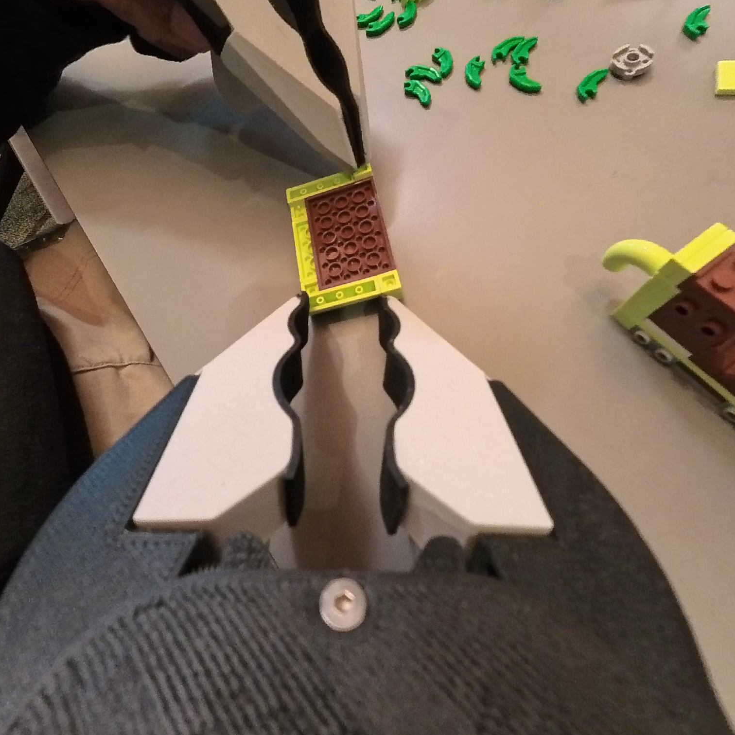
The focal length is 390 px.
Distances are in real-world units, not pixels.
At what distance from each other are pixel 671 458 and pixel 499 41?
0.203 meters

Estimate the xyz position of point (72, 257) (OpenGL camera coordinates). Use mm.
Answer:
(-208, 78, -258)

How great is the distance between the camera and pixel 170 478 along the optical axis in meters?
0.070

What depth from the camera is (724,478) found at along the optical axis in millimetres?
128

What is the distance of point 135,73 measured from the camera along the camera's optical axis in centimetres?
22.7

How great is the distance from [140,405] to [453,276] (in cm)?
17.6

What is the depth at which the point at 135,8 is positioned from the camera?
0.142m

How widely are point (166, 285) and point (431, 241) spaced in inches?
4.94

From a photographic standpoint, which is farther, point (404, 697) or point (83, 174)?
point (83, 174)

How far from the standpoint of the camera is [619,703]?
0.155 ft

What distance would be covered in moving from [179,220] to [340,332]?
4.26 inches

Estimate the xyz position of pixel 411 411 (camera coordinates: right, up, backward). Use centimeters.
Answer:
(0.9, -0.9, -8.6)

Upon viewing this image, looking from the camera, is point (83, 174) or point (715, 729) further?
point (83, 174)

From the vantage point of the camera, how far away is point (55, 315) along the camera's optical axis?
0.729ft

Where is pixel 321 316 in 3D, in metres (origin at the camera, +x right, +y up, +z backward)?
(-0.020, 0.022, -0.163)

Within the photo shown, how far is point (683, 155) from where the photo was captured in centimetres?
15.7

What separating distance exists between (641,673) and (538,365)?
0.103 m

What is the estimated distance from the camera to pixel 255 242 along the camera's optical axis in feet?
0.584

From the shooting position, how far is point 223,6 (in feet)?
0.379
